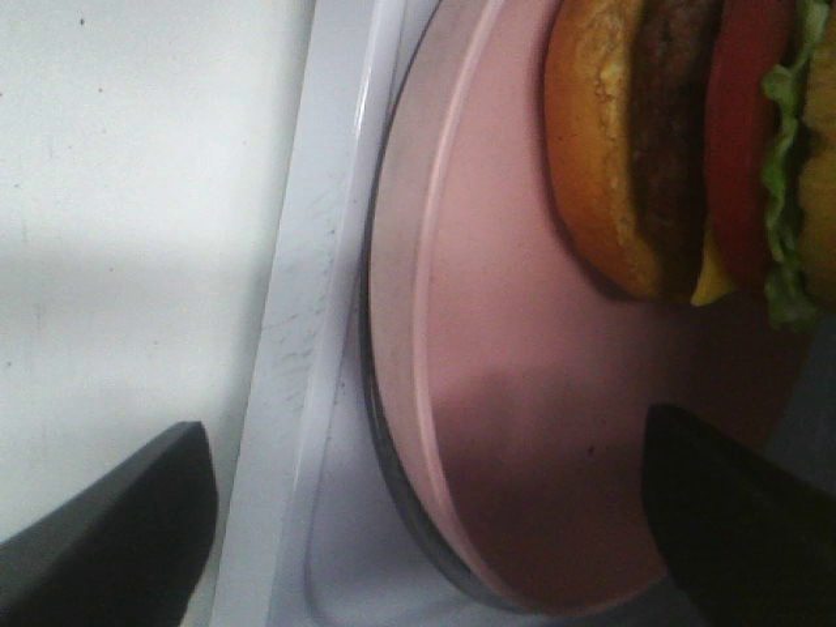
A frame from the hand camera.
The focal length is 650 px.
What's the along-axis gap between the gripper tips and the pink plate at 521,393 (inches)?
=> Roughly 2.6 inches
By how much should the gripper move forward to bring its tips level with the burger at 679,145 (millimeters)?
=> Roughly 45 millimeters
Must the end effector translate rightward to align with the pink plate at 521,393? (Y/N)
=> Y
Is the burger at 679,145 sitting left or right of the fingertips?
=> Right
